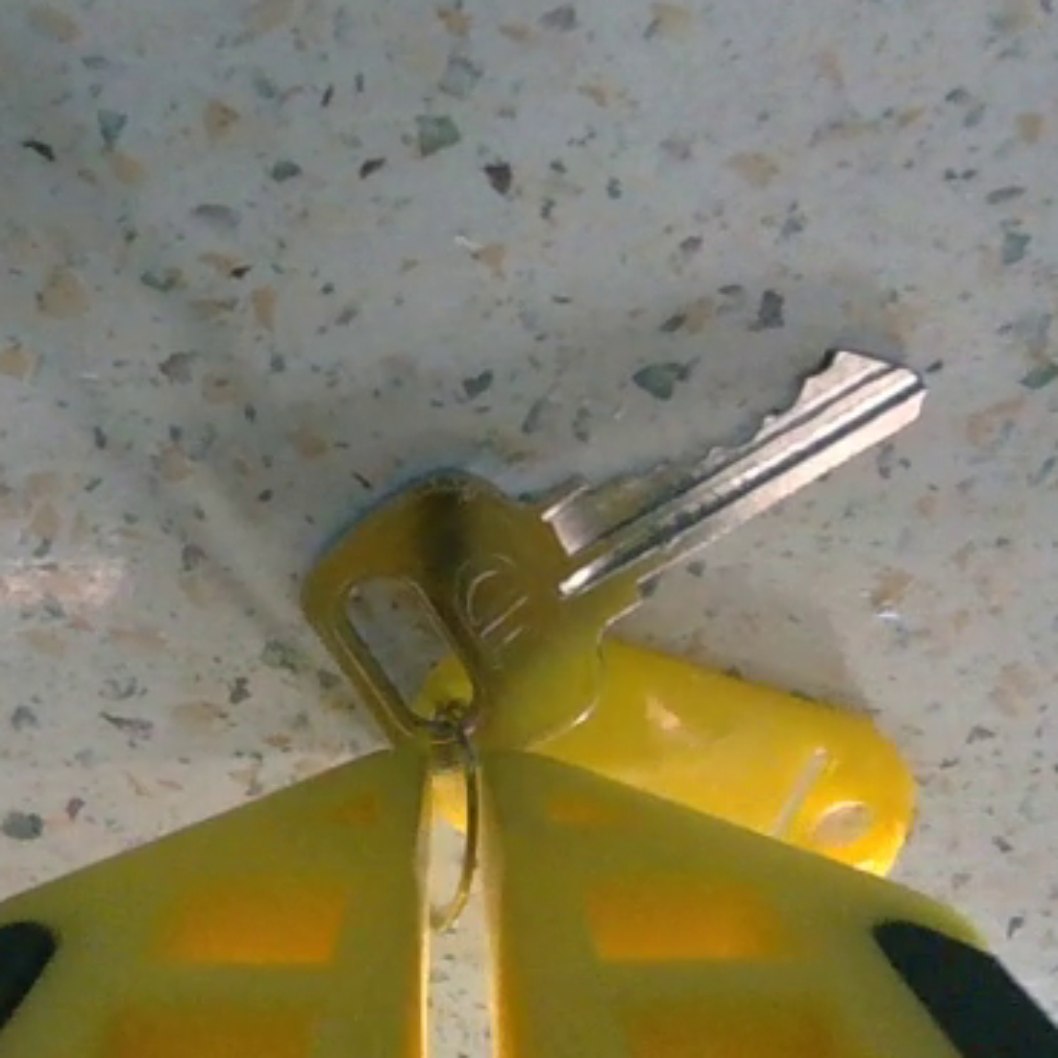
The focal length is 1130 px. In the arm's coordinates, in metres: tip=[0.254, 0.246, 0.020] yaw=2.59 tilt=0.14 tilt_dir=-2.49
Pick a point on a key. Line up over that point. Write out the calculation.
Key: at (523, 583)
Spot straight below the gripper: (450, 742)
Offset right in the picture ~ 0.007 m
Offset up in the picture ~ 0.016 m
Picture right, in the arm's axes = (cos(yaw), sin(yaw)) = (cos(2.59), sin(2.59)) = (-0.852, 0.524)
Picture up, in the arm's axes = (-sin(yaw), cos(yaw)) = (-0.524, -0.852)
Move = offset right * picture right + offset up * picture up = 0.007 * (-0.852, 0.524) + 0.016 * (-0.524, -0.852) = (-0.014, -0.010) m
New position = tip + move = (0.254, 0.246) + (-0.014, -0.010) = (0.240, 0.236) m
Length of the move = sqrt((-0.014)**2 + (-0.010)**2) = 0.017 m
Lined up already (within 0.02 m)? 0.017 < 0.02, so yes
